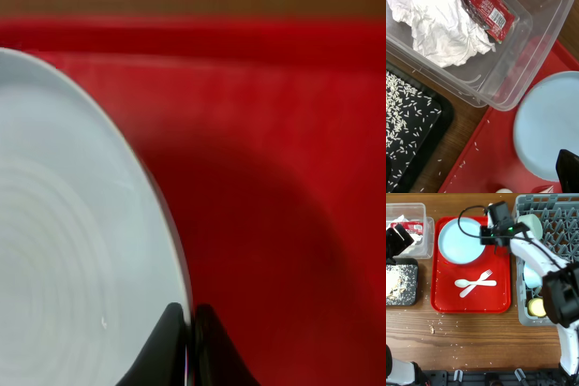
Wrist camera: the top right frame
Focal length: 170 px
- the crumpled napkin at [440, 32] separation from fingertips (millimeters): 197
- the red sauce packet at [489, 12] separation from fingertips (millimeters): 233
